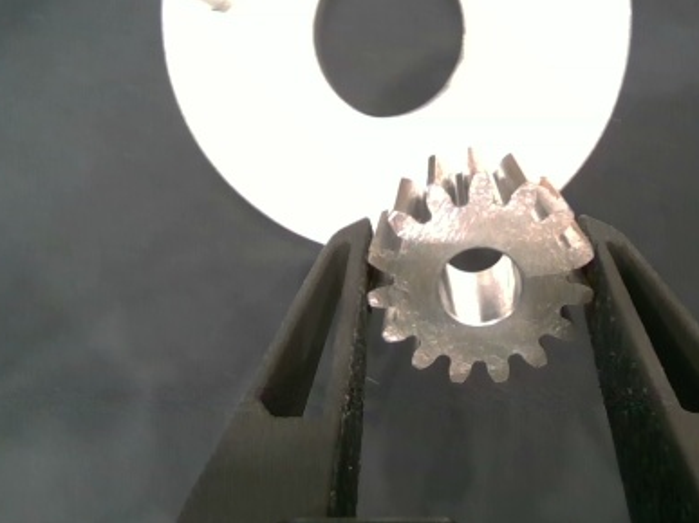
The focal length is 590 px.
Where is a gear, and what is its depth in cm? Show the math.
Position in the image: (472, 307)
Opposite edges: (376, 267), (580, 267)
Apparent size = 580 − 376 = 204 px
Actual size ≈ 3.6 cm
Distance = focal length × actual size / apparent size = 590 × 3.6 / 204 = 10.4 cm
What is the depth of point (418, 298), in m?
0.107
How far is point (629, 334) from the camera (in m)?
0.089
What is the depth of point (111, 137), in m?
0.199
